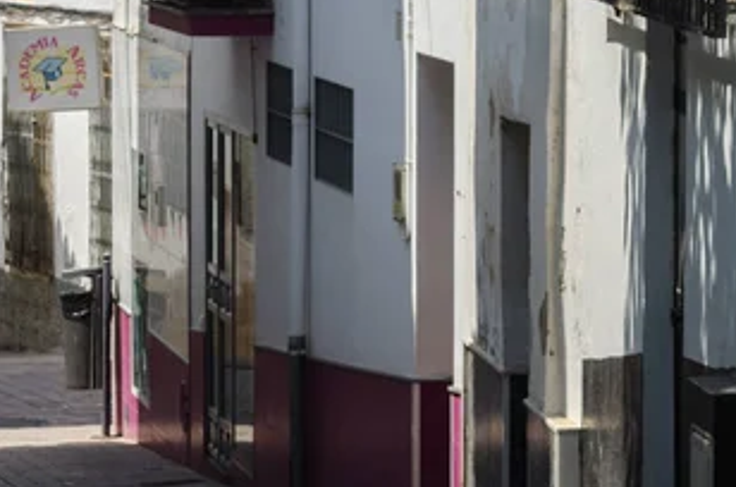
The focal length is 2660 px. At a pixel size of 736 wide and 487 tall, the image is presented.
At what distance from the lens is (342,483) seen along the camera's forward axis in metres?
17.5

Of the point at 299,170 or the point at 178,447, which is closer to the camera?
the point at 299,170

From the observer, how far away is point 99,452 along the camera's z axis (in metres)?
23.3

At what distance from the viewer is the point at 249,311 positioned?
19851mm

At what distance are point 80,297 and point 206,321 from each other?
601 cm

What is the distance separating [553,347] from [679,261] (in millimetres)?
1664

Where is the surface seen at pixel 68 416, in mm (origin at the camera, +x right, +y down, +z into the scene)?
(-3006, 1737, 26612)

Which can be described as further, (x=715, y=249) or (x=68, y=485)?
(x=68, y=485)

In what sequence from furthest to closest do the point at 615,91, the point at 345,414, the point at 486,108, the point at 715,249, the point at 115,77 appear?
the point at 115,77 > the point at 345,414 > the point at 486,108 > the point at 615,91 > the point at 715,249

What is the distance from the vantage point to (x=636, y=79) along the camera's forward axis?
35.9 feet

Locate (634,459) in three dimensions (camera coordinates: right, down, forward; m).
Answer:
(1.10, 0.89, 11.02)

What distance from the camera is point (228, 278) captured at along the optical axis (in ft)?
67.9

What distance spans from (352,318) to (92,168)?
1265 cm

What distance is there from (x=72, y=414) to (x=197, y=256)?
5.46 m

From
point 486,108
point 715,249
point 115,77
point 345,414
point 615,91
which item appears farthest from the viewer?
point 115,77

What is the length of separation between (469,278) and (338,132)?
11.2 ft

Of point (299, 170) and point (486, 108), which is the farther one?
point (299, 170)

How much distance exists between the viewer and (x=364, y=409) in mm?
17048

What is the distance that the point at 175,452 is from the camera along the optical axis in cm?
2276

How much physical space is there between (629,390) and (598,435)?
55 centimetres

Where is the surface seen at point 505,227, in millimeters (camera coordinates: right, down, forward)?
(706, -80, 13688)

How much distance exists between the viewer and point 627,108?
11128 millimetres

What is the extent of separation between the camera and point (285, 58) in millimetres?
18694
